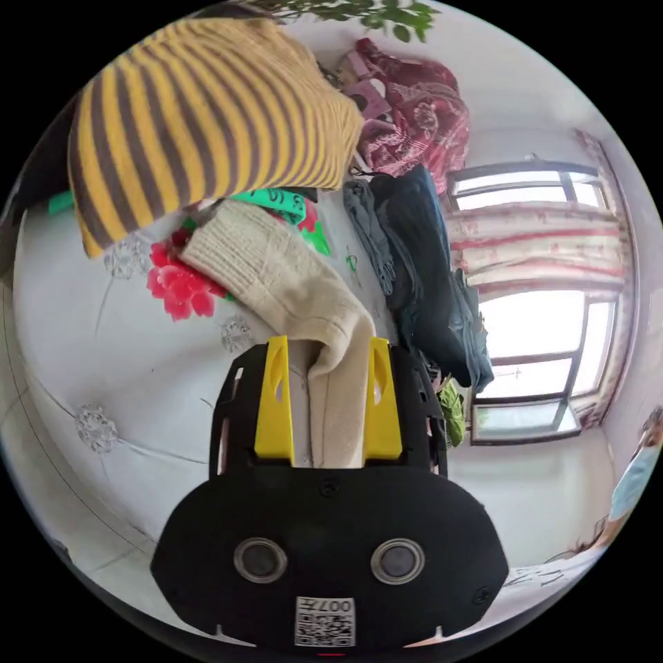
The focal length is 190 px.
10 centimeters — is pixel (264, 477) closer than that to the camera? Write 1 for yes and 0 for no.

1

